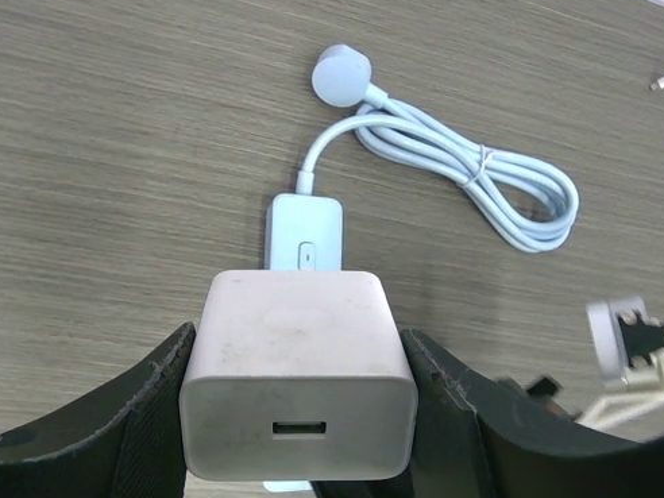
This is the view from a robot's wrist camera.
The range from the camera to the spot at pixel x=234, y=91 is 34 cm.
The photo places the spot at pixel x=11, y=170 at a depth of 30 cm.
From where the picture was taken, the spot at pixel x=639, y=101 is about 45 cm away.
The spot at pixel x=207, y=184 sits 33 cm from the camera.
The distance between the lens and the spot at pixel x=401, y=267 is 36 cm.
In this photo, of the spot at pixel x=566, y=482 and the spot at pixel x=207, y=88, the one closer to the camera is the spot at pixel x=566, y=482.
